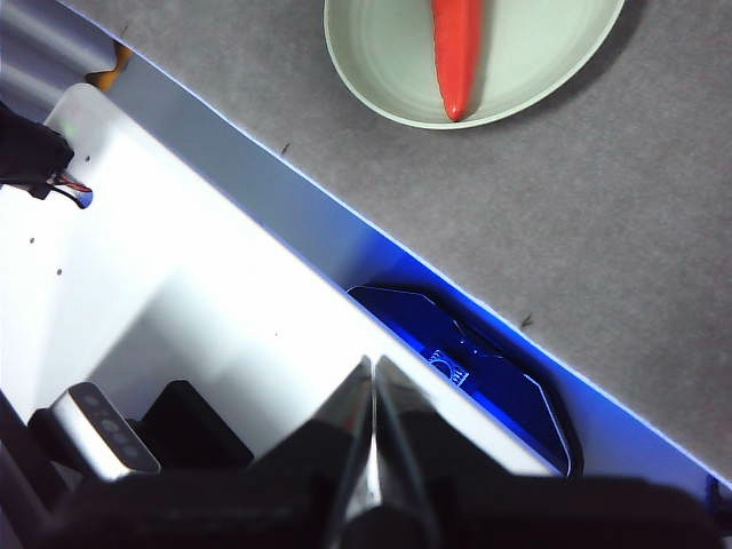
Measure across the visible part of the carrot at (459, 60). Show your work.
True span ≈ 2.6 cm
Edges: (436, 60), (477, 60)
Span in pixels = 477 − 436 = 41 px
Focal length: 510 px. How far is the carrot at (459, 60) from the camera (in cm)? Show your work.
Distance = focal length × true span / span in pixels = 510 × 2.6 / 41 = 32.3 cm
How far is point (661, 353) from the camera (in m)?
0.285
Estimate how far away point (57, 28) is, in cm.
135.4
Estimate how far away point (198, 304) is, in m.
0.399
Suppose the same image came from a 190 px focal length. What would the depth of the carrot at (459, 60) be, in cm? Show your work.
Distance = focal length × true span / span in pixels = 190 × 2.6 / 41 = 12.0 cm
